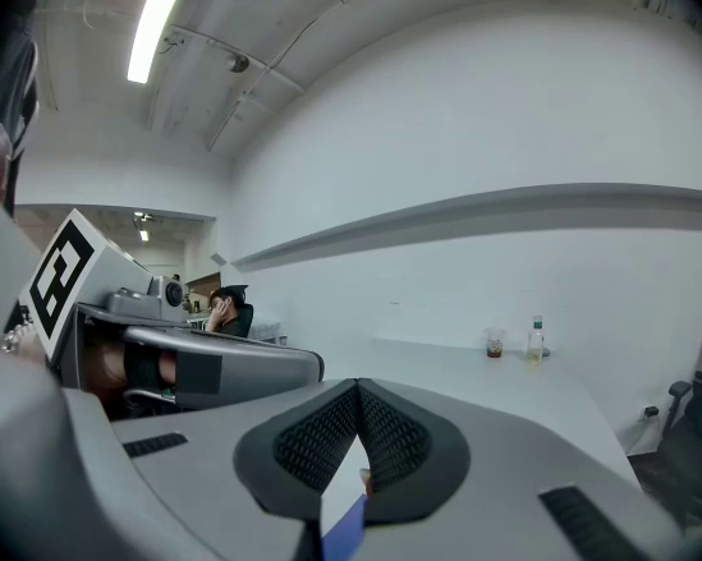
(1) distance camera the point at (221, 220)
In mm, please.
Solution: Maybe 2227 mm.
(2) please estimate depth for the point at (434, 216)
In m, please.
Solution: The camera is 0.941 m from the point at (434, 216).
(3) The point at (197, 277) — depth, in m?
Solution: Roughly 3.755 m.
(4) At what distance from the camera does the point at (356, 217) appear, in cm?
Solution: Depth: 106.9 cm.
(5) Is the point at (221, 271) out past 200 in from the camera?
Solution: nope
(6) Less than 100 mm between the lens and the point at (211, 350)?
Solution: yep
